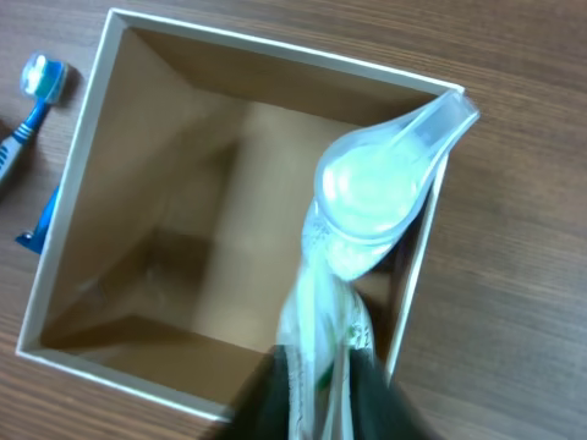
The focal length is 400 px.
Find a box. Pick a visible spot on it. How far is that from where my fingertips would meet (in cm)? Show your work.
Where the fingertips would meet: pixel (328, 364), depth ~ 9.5 cm
Box: pixel (219, 108), depth ~ 30.0 cm
Ahead = object depth - fingertip depth = 30.0 - 9.5 = 20.5 cm
Right of the fingertips ~ -8.3 cm
Down from the fingertips ~ -11.8 cm
Straight-line distance = sqrt(ahead**2 + right**2 + down**2) = sqrt(20.5**2 + (-8.3)**2 + (-11.8)**2) = 25.1 cm
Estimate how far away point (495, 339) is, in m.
0.278
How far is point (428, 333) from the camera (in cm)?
28.2
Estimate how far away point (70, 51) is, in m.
0.314
